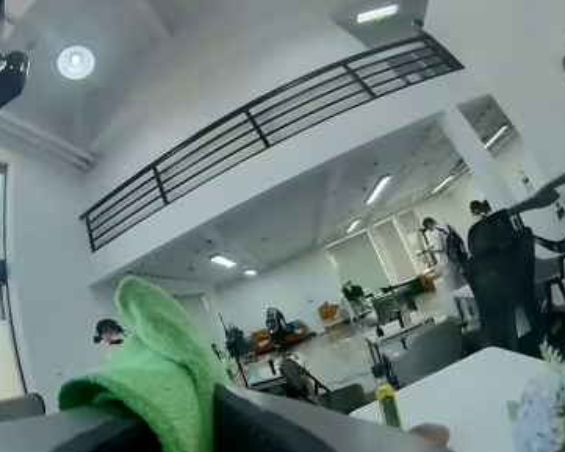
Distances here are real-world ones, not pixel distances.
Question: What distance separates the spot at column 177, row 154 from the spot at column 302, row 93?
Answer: I'd say 185 cm.

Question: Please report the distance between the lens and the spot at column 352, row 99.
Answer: Roughly 305 cm from the viewpoint.

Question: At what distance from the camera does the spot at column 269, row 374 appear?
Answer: About 221 cm.

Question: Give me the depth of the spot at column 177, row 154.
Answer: Its depth is about 307 cm.

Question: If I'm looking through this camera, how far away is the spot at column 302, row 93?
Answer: It's roughly 308 cm from the lens.

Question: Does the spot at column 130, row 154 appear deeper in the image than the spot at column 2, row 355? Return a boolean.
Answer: True

